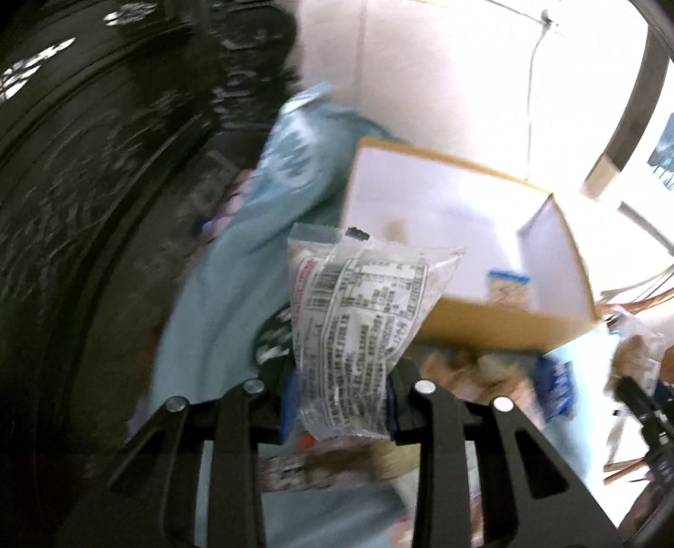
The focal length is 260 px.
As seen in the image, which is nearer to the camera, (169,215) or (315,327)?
(315,327)

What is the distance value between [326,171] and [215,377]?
0.994 feet

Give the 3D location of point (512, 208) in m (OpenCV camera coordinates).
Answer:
(0.285, -0.106, 0.350)

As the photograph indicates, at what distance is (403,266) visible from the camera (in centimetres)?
8.5

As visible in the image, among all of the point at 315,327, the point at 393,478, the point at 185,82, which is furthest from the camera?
the point at 185,82

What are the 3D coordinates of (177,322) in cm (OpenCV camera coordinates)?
(-19.0, 5.9, 27.0)

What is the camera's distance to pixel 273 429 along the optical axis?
63mm

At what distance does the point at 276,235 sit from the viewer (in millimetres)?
358

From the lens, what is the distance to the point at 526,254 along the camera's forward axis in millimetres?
374

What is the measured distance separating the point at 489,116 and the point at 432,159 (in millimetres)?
139

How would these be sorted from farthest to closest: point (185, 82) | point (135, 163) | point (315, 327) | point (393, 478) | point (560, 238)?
1. point (560, 238)
2. point (185, 82)
3. point (135, 163)
4. point (393, 478)
5. point (315, 327)

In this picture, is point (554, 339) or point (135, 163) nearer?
point (135, 163)

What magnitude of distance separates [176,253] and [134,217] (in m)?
0.069

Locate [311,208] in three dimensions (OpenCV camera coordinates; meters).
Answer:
(-0.036, -0.093, 0.363)

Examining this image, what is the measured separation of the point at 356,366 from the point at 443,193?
1.171 feet

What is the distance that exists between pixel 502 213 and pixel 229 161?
0.447 metres

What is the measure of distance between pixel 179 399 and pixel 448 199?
41.2 cm

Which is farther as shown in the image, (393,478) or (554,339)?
(554,339)

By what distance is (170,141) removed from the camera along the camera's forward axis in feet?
0.822

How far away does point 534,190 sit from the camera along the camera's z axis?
30.5 centimetres

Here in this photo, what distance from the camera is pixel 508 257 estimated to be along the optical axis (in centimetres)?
36.8

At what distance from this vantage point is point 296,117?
286 mm

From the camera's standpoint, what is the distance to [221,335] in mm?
288
